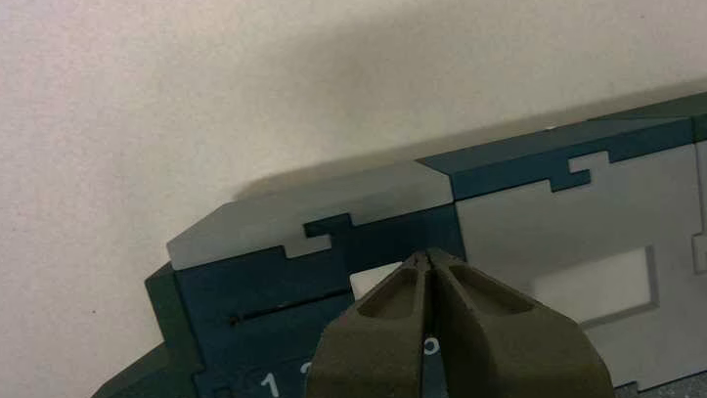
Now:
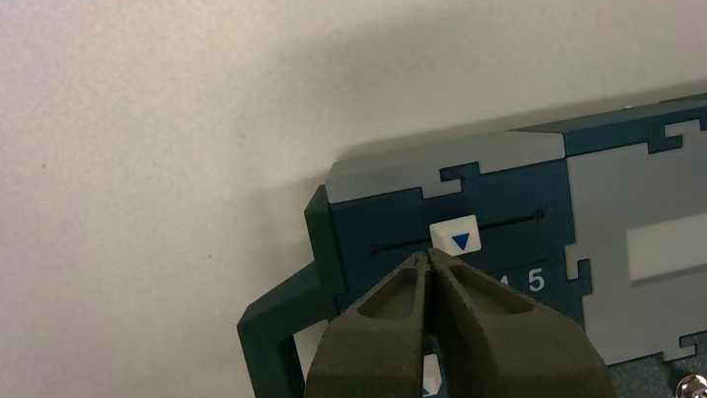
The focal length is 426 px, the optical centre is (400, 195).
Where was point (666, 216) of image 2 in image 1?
[577, 261]
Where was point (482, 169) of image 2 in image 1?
[355, 221]
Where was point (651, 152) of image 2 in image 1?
[555, 190]
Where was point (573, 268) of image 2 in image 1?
hidden
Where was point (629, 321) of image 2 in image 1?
hidden
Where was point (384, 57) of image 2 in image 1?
[278, 82]
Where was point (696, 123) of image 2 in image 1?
[604, 155]
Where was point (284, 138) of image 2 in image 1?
[170, 177]
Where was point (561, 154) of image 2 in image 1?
[449, 199]
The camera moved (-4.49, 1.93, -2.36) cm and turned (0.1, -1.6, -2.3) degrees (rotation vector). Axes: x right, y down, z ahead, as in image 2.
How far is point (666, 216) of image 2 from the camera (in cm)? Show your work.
Match in image 1: (577, 261)
Lens distortion: small
Without the rotation = (577, 261) rotated by (-0.1, 1.6, 2.3) degrees = (588, 270)
Shift in x = 588 - 666 = -78 px
Pixels from centre = 588 - 400 = 188 px
Depth = (focal length * move right - pixels from centre * move ahead) / shift = (426 * (-4.49) - 188 * (-2.36)) / (-78) = (-1912.74 - (-443.68)) / (-78) = -1469.06 / (-78) = 18.8 cm
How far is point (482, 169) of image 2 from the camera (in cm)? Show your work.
Match in image 1: (355, 221)
Lens distortion: small
Without the rotation = (355, 221) rotated by (-0.1, 1.6, 2.3) degrees = (366, 220)
Shift in x = 366 - 482 = -116 px
Pixels from centre = 366 - 400 = -34 px
Depth = (focal length * move right - pixels from centre * move ahead) / shift = (426 * (-4.49) - (-34) * (-2.36)) / (-116) = (-1912.74 - 80.24) / (-116) = -1992.98 / (-116) = 17.2 cm
